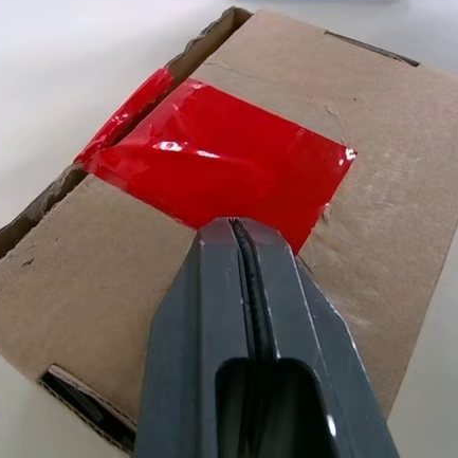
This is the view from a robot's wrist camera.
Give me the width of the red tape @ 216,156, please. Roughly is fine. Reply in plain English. About 6 centimeters.
